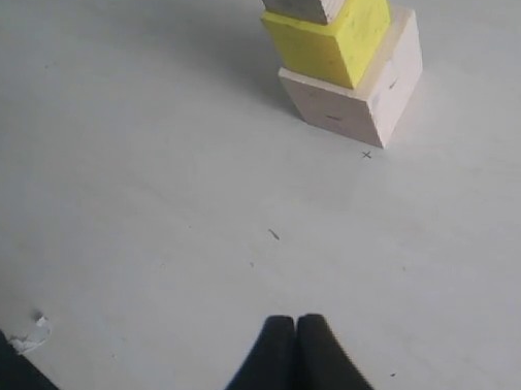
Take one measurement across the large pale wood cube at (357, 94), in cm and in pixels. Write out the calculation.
Real span ~ 10.9 cm
Edges: (307, 121), (421, 61)
Apparent span = sqrt((421 - 307)**2 + (121 - 61)**2) = 129 px
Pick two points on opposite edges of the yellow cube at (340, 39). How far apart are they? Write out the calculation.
Real span ~ 8.1 cm
Edges: (283, 57), (388, 25)
Apparent span = sqrt((388 - 283)**2 + (57 - 25)**2) = 110 px
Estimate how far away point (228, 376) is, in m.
0.422
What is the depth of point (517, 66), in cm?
42.2
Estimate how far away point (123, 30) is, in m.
0.602
